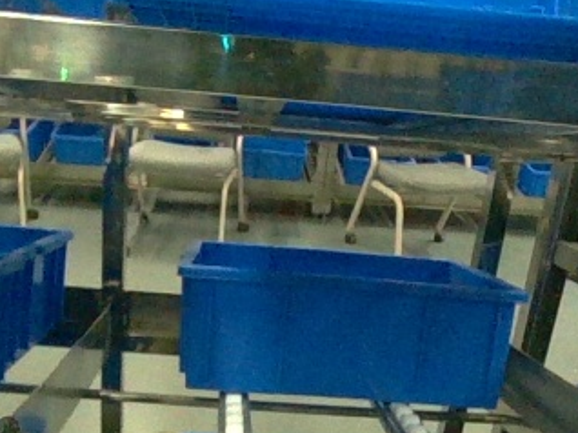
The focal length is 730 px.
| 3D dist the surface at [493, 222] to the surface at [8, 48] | 1.00 metres |
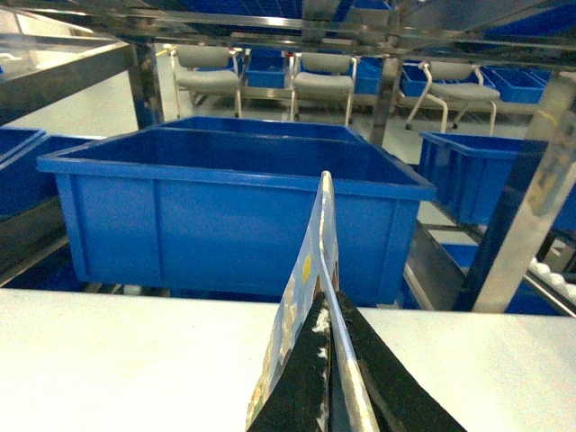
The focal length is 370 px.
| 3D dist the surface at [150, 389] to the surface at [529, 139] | 0.41 metres |
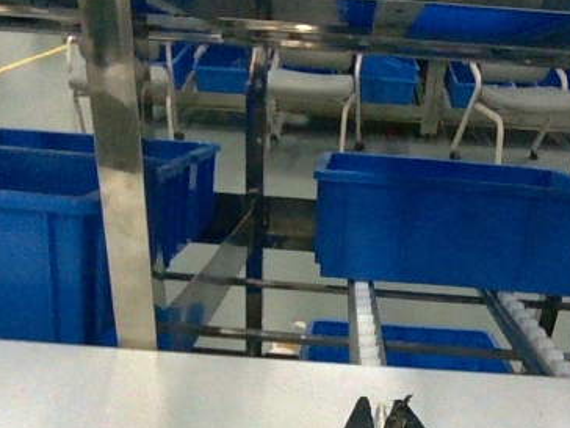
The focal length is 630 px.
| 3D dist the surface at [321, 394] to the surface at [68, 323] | 0.29 metres |
